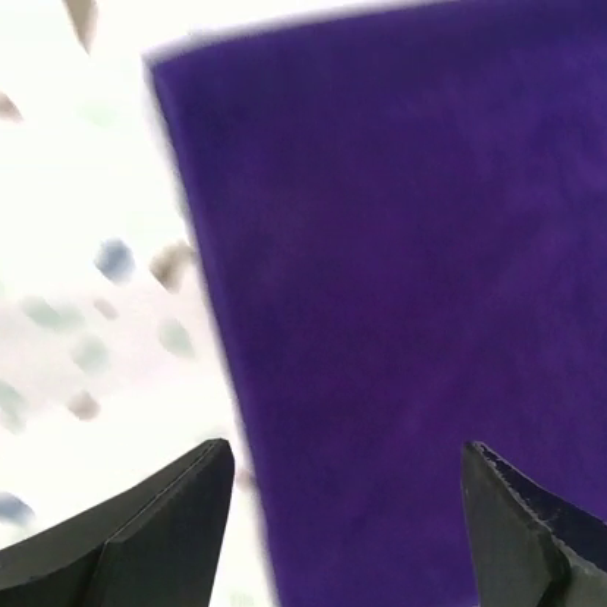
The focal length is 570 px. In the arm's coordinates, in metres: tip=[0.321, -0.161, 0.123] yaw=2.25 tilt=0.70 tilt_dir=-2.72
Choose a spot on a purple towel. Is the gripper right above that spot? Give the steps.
Purple towel: pixel (481, 219)
Going straight down, the gripper lands at: (302, 370)
Gap right in the picture ≈ 0.082 m
Gap up in the picture ≈ 0.066 m
Picture right, in the arm's axes = (cos(yaw), sin(yaw)) = (cos(2.25), sin(2.25)) = (-0.628, 0.778)
Picture up, in the arm's axes = (-sin(yaw), cos(yaw)) = (-0.778, -0.628)
Move = gap right · picture right + gap up · picture up = 0.082 · (-0.628, 0.778) + 0.066 · (-0.778, -0.628) = (-0.103, 0.022) m
Target = tip + move = (0.321, -0.161) + (-0.103, 0.022) = (0.218, -0.139) m
Distance to move = √((-0.103)² + 0.022²) = 0.105 m
Lined up (within 0.02 m)? 0.105 ≥ 0.02, so no
